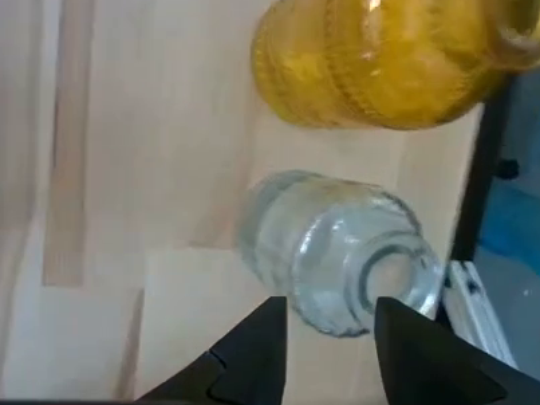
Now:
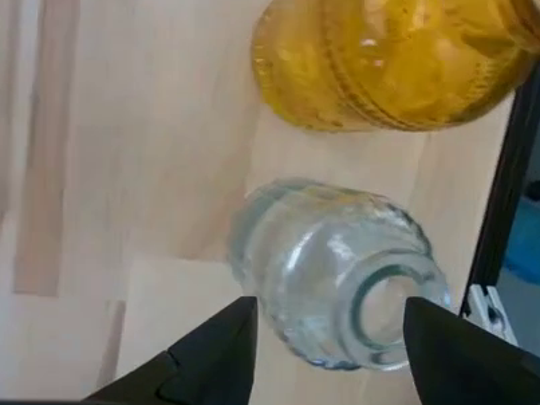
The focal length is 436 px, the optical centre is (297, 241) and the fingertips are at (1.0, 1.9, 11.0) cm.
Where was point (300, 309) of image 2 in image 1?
[312, 286]
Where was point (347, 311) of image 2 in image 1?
[354, 285]
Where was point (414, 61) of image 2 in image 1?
[403, 70]
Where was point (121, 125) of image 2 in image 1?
[135, 125]
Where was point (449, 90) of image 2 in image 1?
[432, 96]
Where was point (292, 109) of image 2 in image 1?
[293, 109]
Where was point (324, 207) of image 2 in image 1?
[328, 196]
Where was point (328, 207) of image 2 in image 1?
[332, 196]
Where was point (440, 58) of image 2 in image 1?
[424, 67]
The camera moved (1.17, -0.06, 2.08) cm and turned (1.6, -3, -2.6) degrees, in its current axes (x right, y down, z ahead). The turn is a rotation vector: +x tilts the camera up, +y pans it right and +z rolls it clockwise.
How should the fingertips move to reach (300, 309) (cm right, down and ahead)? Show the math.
In image 1: (312, 286)
Lens distortion: small
Without the rotation = (312, 286) rotated by (-1.6, 3, 2.6) degrees = (333, 300)
Parallax in x = 333 - 300 = 33 px
Pixels from centre = 333 - 297 = 36 px
Depth = (focal length × move right - pixels from centre × move ahead) / parallax = (436 × 1.17 - 36 × 2.08) / 33 = (510.12 - 74.88) / 33 = 435.24 / 33 = 13.2 cm
Right of the camera = (x - centre x) × depth / focal length = (300 - 297) × 13.2 / 436 = 0.1 cm
Down from the camera = (y - centre y) × depth / focal length = (309 - 241) × 13.2 / 436 = 2.1 cm
From the fingertips = (right, down, depth) - fingertips = (0.1, 2.1, 13.2) - (1.0, 1.9, 11.0) = (-0.9, 0.2, 2.2) cm
Between the fingers? no
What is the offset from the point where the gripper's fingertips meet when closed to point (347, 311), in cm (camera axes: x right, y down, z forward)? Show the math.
In image 1: (354, 285)
Lens distortion: small
Without the rotation = (354, 285) rotated by (-1.6, 3, 2.6) degrees = (375, 301)
Parallax in x = 375 - 347 = 28 px
Pixels from centre = 375 - 297 = 78 px
Depth = (focal length × move right - pixels from centre × move ahead) / parallax = (436 × 1.17 - 78 × 2.08) / 28 = (510.12 - 162.24) / 28 = 347.88 / 28 = 12.4 cm
Right of the camera = (x - centre x) × depth / focal length = (347 - 297) × 12.4 / 436 = 1.4 cm
Down from the camera = (y - centre y) × depth / focal length = (311 - 241) × 12.4 / 436 = 2.0 cm
From the fingertips = (right, down, depth) - fingertips = (1.4, 2.0, 12.4) - (1.0, 1.9, 11.0) = (0.4, 0.1, 1.4) cm
Between the fingers? maybe
